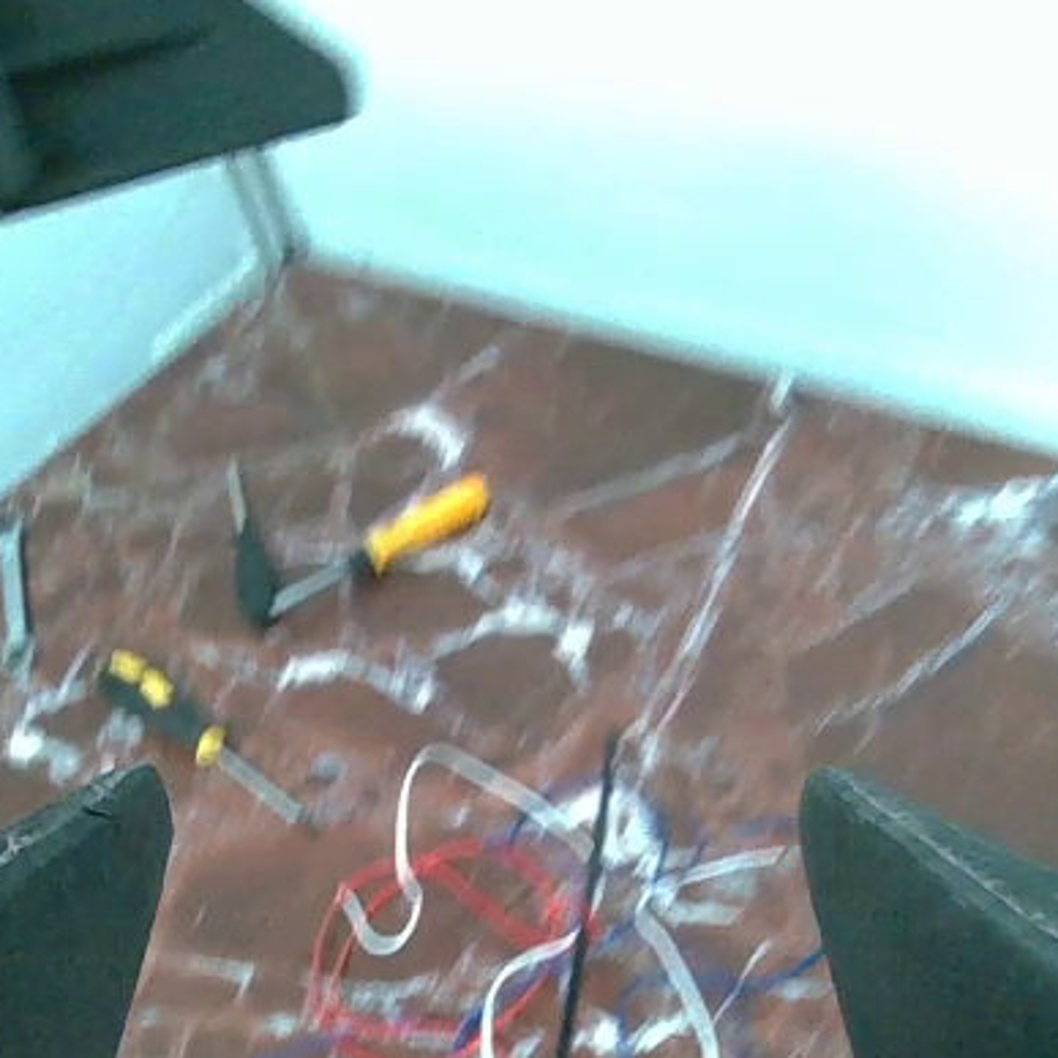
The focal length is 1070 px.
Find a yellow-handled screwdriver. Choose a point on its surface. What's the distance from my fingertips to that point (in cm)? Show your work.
Where the fingertips would meet: at (448, 786), depth ≈ 14.9 cm
Yellow-handled screwdriver: at (448, 511), depth ≈ 57.2 cm
Forward = object depth - fingertip depth = 57.2 - 14.9 = 42.3 cm
Right of the fingertips ≈ -1.6 cm
Down from the fingertips ≈ -9.5 cm
Total distance = √(forward² + right² + down²) = √(42.3² + (-1.6)² + (-9.5)²) = 43.4 cm
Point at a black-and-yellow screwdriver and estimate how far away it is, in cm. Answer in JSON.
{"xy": [134, 683], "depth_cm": 52.3}
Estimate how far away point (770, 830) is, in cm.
42.9
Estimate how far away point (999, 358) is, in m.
0.55
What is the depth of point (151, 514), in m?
0.64
